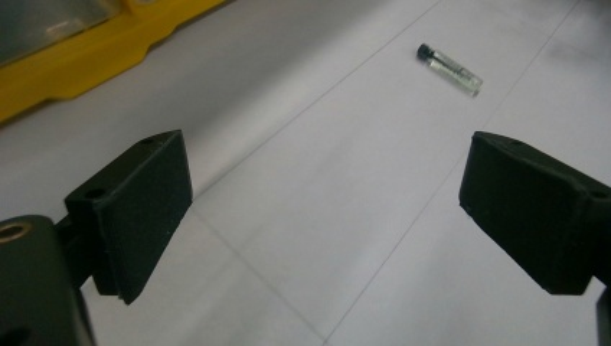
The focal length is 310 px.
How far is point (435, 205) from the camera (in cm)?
17.4
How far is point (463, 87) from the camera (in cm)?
22.4
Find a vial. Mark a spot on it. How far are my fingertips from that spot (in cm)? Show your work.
Where the fingertips would meet: at (319, 159), depth ≈ 10.8 cm
Vial: at (450, 69), depth ≈ 23.1 cm
Forward = object depth - fingertip depth = 23.1 - 10.8 = 12.3 cm
Right of the fingertips ≈ 10.3 cm
Down from the fingertips ≈ -7.2 cm
Distance = sqrt(forward^2 + right^2 + down^2) = sqrt(12.3^2 + 10.3^2 + (-7.2)^2) = 17.6 cm
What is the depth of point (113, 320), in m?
0.130
